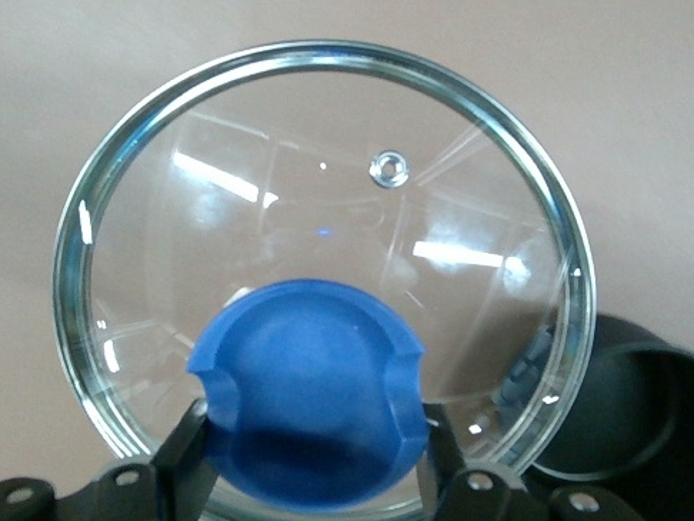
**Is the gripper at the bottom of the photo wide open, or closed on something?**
closed on something

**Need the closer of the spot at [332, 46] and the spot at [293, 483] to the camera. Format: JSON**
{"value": "spot at [293, 483]"}

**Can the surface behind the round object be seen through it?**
yes

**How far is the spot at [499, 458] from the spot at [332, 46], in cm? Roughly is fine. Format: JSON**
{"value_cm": 15}

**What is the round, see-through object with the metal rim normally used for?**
covering a pot or pan

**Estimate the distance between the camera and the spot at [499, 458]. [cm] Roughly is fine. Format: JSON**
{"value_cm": 20}

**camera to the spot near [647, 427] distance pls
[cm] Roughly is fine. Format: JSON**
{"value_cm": 47}

